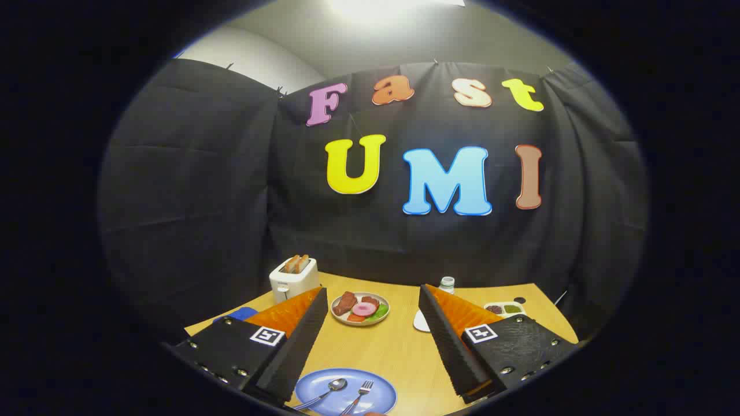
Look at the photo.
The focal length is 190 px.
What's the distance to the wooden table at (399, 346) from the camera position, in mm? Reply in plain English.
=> Looking through the camera, the wooden table at (399, 346) is about 394 mm away.
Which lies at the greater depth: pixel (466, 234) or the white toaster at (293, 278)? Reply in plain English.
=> Of pixel (466, 234) and the white toaster at (293, 278), the more remote from the camera is pixel (466, 234).
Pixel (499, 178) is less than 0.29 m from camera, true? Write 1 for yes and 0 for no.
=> 0
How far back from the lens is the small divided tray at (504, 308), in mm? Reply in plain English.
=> The small divided tray at (504, 308) sits 468 mm from the camera.
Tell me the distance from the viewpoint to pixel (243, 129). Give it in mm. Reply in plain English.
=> Looking through the camera, pixel (243, 129) is about 815 mm away.
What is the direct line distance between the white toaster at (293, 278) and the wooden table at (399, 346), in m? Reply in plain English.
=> The estimated distance from the wooden table at (399, 346) to the white toaster at (293, 278) is 0.395 m.
